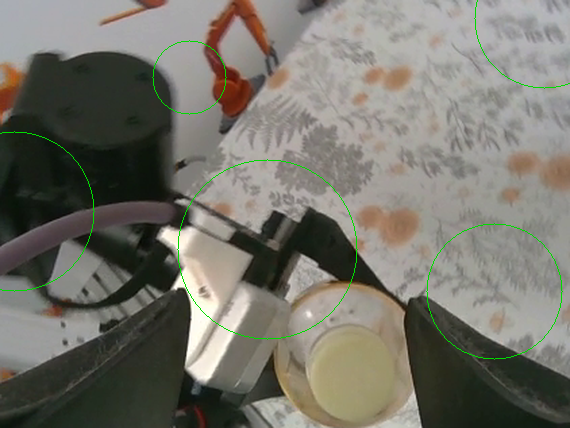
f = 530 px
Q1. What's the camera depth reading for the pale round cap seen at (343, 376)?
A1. 176mm

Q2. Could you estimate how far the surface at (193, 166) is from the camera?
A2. 911mm

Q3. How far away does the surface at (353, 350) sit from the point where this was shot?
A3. 177mm

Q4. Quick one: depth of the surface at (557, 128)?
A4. 535mm

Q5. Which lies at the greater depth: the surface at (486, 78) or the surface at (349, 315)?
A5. the surface at (486, 78)

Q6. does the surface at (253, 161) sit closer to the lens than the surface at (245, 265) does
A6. no

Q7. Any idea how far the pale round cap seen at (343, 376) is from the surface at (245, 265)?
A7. 55mm

